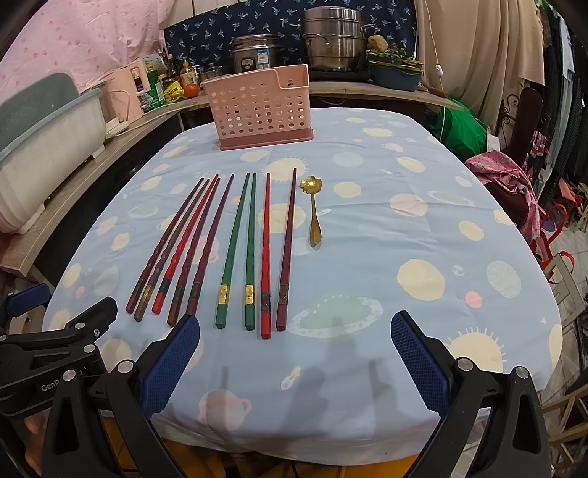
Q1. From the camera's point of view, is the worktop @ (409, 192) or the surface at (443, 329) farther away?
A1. The worktop @ (409, 192)

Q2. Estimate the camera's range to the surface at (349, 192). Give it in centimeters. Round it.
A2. About 29 centimeters

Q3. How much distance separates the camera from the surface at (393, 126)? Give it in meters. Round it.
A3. About 0.47 meters

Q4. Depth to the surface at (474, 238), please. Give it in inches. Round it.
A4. About 9 inches

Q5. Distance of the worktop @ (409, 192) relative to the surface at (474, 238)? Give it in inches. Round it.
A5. About 4 inches

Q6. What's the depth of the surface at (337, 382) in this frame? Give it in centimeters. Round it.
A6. About 14 centimeters

